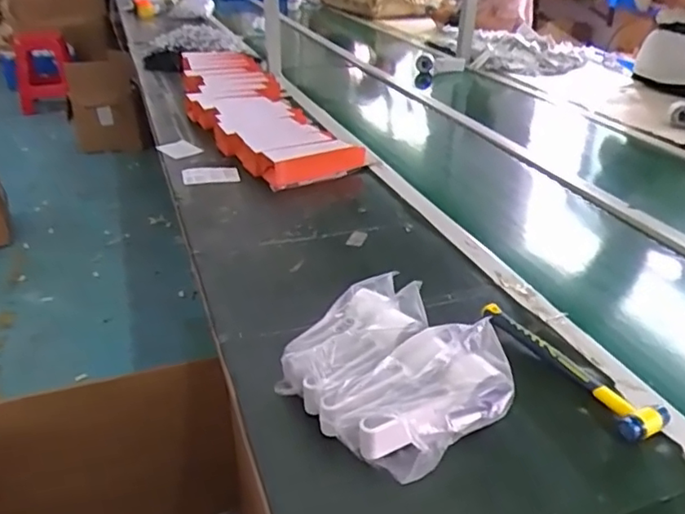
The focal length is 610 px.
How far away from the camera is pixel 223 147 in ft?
4.392

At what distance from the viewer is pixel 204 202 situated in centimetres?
113.0

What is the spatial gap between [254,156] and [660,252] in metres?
1.568

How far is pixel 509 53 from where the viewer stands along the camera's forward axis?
208.5 centimetres

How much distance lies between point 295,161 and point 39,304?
145.1 cm

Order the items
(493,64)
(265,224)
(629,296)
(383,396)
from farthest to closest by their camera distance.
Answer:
(629,296), (493,64), (265,224), (383,396)

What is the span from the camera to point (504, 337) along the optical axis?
74.5 cm

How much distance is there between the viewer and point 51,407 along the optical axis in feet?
2.860

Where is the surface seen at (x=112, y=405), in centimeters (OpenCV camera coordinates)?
(-33.4, 21.5, 88.1)

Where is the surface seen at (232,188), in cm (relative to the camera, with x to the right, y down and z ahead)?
(-21.5, -13.4, 119.1)

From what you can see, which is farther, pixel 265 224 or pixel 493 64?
pixel 493 64

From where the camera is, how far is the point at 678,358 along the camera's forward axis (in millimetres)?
2246

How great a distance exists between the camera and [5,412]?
85.9cm

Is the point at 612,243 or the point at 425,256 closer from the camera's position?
the point at 425,256

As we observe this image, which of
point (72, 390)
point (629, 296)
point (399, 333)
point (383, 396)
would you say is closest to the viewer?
point (383, 396)

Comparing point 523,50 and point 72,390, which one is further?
point 523,50

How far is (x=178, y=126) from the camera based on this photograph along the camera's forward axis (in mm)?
1451

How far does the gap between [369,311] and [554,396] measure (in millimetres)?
226

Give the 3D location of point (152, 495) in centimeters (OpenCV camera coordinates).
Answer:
(-28.8, 36.2, 92.2)

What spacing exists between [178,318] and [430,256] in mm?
1431

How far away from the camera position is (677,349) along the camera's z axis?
2.225 metres

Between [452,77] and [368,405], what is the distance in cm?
178.1

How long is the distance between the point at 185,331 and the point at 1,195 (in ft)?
3.380
